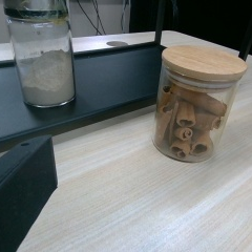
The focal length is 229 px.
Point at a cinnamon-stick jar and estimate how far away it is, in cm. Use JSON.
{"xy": [197, 103], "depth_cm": 17.8}
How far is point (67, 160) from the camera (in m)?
0.202
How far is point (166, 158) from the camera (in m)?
0.215
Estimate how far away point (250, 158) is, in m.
0.225
